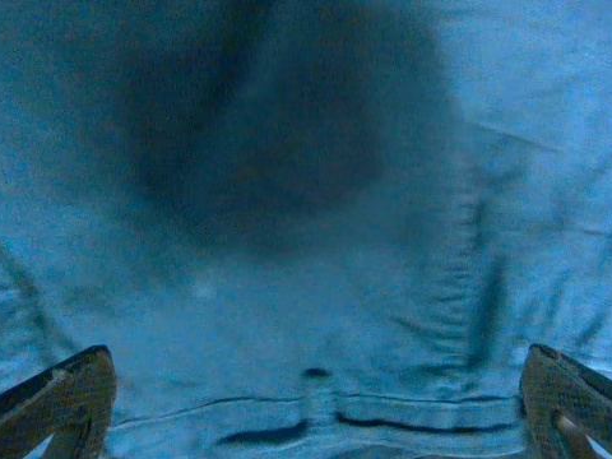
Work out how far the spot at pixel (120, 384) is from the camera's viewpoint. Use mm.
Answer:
about 204 millimeters
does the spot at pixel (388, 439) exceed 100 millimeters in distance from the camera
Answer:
yep
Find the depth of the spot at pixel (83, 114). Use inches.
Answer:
about 7.7 inches
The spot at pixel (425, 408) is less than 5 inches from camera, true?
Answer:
nope
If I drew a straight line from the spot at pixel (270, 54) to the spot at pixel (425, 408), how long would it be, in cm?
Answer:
about 19.3 centimeters
